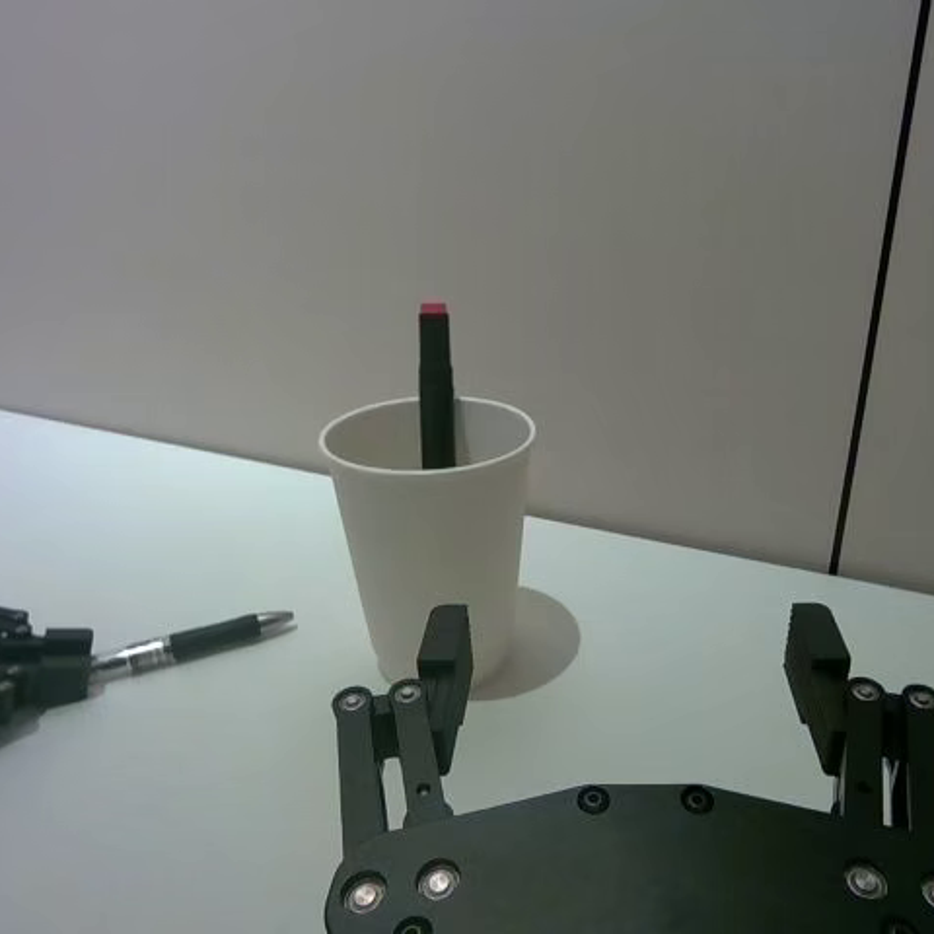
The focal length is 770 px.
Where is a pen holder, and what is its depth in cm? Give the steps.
Position in the image: (432, 536)
Endpoints: (346, 537), (520, 541)
Size in pixels = √((520 − 346)² + (541 − 537)²) = 174 px
Physical size ≈ 6.9 cm
Depth = focal length × physical size ÷ size in pixels = 770 × 6.9 ÷ 174 = 30.5 cm
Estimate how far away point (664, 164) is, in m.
0.386
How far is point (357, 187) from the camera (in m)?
0.455
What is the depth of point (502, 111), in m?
0.405
